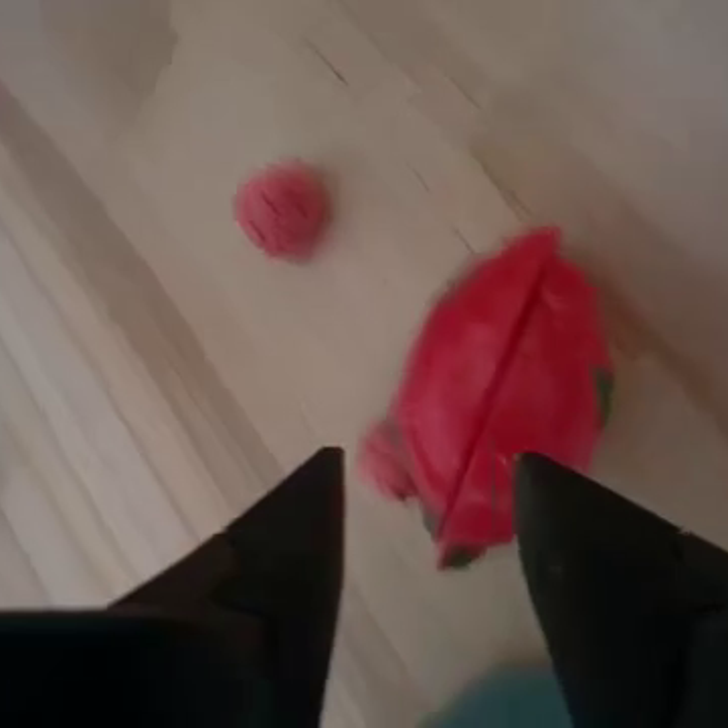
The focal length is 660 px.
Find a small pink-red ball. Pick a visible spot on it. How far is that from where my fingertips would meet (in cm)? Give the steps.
Where the fingertips would meet: pixel (431, 484), depth: about 11.0 cm
Small pink-red ball: pixel (282, 209), depth: about 18.5 cm
Forward = object depth - fingertip depth = 18.5 - 11.0 = 7.5 cm
Right of the fingertips: about -3.5 cm
Down from the fingertips: about -6.4 cm
Straight-line distance = sqrt(forward^2 + right^2 + down^2) = sqrt(7.5^2 + (-3.5)^2 + (-6.4)^2) = 10.5 cm
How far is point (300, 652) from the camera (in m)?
0.071
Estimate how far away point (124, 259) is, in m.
0.245
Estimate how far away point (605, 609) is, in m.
0.074
